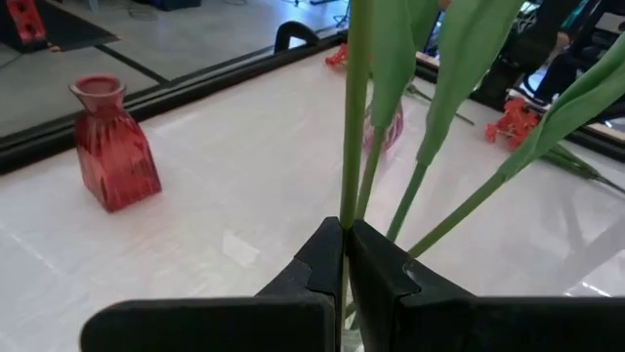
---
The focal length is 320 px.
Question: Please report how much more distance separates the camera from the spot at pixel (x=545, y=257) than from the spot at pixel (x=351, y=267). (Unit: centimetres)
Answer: approximately 26.6 cm

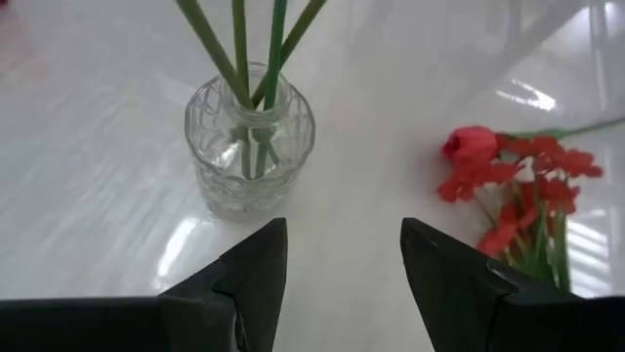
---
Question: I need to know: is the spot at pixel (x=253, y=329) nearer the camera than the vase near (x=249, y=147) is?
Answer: yep

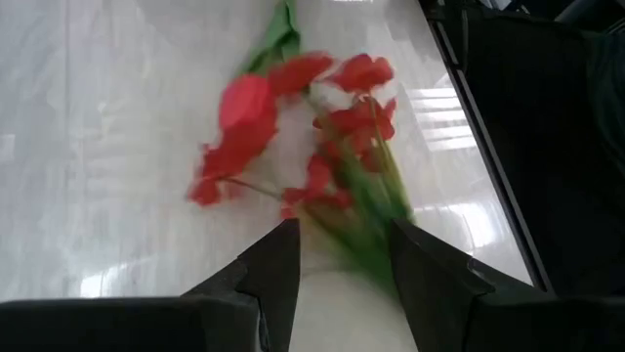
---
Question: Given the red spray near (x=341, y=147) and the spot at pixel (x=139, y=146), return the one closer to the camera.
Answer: the spot at pixel (x=139, y=146)

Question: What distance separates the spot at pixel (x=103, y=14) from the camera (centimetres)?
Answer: approximately 20.0 cm

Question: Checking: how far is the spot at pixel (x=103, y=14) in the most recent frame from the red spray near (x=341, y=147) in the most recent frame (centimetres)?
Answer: approximately 17.5 cm

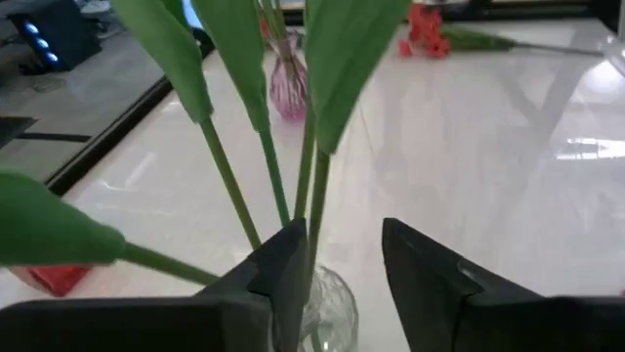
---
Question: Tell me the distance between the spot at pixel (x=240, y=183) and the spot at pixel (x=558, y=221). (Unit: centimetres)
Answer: approximately 31.5 cm

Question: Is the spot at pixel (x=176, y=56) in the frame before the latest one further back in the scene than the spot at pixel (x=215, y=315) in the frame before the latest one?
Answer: yep

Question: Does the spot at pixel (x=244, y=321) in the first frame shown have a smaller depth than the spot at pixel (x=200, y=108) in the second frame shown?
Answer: yep

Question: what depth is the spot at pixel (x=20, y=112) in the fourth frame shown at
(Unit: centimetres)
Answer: approximately 232.3 cm

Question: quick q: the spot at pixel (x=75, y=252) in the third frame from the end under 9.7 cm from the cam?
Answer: nope

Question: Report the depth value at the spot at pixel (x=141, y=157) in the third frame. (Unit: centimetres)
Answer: approximately 17.4 cm

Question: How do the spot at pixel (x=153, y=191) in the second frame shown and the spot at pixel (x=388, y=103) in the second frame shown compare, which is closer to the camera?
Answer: the spot at pixel (x=153, y=191) in the second frame shown

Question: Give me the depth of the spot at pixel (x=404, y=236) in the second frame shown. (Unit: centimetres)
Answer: approximately 10.2 cm

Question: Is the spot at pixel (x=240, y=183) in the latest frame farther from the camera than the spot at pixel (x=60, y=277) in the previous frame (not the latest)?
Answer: yep

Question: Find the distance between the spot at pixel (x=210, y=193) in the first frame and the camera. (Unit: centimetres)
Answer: approximately 32.5 cm

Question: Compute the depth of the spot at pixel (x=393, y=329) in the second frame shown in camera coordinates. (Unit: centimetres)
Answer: approximately 21.2 cm

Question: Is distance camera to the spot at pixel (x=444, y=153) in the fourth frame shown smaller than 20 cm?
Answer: nope

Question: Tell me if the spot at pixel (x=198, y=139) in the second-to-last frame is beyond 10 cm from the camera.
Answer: yep

